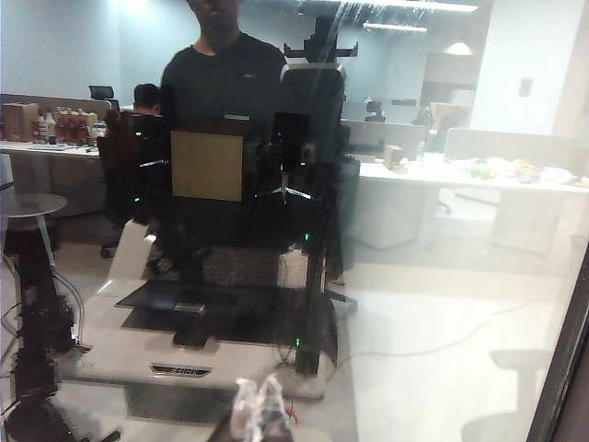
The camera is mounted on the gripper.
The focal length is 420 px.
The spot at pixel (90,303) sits 1231mm from the camera.
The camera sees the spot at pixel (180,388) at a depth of 975mm.
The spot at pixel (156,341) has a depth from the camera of 1097mm.
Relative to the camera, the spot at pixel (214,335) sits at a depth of 1135mm.
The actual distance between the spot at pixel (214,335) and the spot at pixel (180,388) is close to 183mm.
